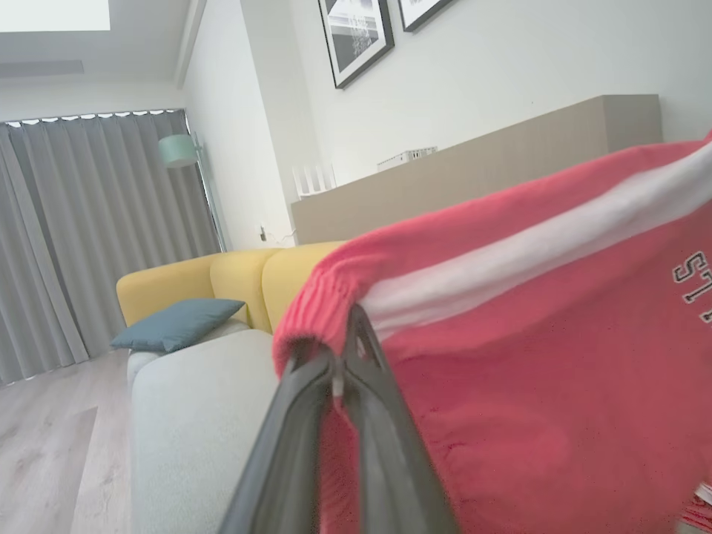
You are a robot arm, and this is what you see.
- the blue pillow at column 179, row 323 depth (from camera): 1.61m
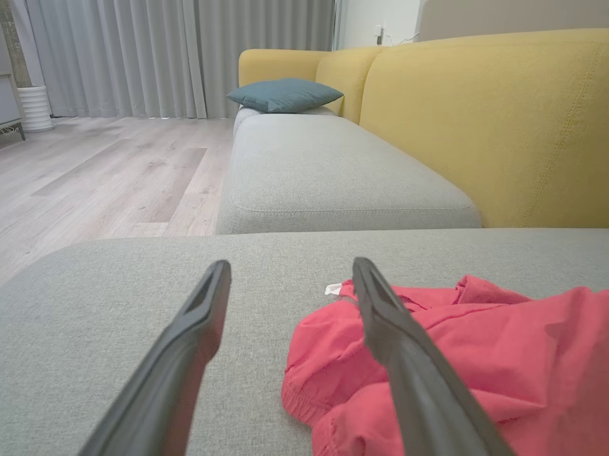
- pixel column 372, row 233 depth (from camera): 0.45m
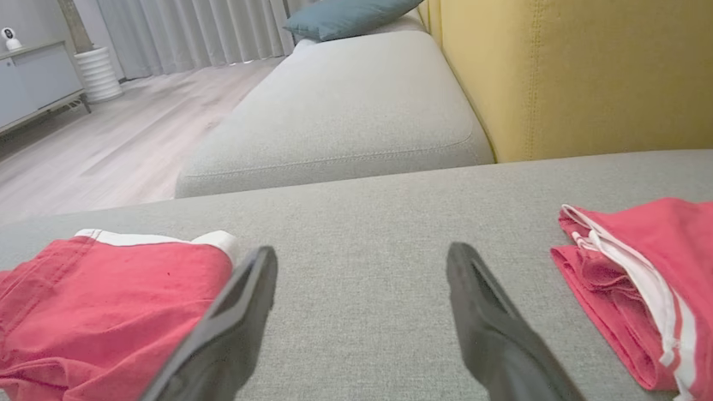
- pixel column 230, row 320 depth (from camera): 0.08m
